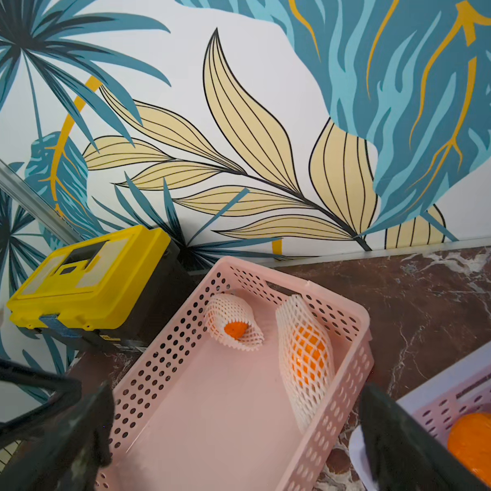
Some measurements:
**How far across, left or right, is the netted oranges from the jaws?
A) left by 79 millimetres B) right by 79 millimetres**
B

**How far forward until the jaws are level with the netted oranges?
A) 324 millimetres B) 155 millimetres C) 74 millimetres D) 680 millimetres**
B

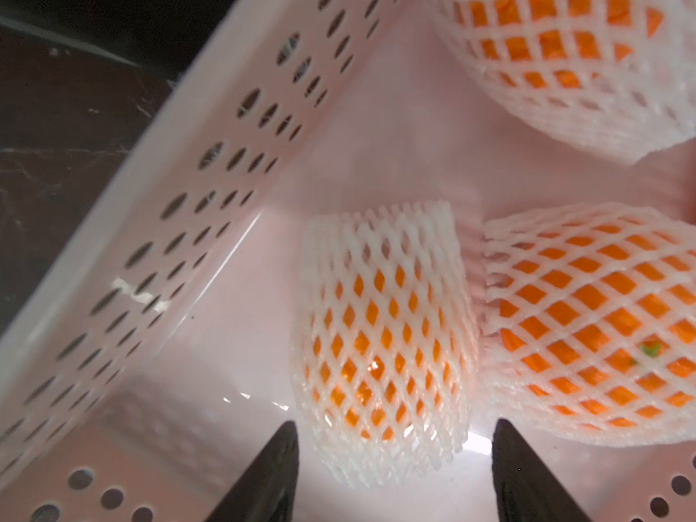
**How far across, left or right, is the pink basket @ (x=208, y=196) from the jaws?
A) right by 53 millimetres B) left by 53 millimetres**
B

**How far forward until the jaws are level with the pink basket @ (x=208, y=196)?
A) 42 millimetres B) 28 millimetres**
B

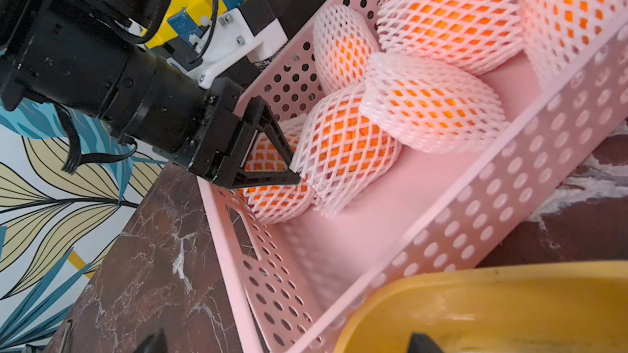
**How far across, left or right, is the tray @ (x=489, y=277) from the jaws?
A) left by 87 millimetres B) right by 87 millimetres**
B

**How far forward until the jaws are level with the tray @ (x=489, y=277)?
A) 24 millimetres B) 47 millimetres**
B

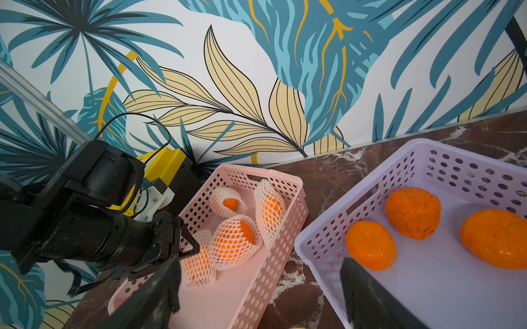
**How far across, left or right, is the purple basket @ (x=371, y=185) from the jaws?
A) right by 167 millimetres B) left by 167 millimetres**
A

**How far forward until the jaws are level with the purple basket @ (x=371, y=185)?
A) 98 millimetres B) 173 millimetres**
B

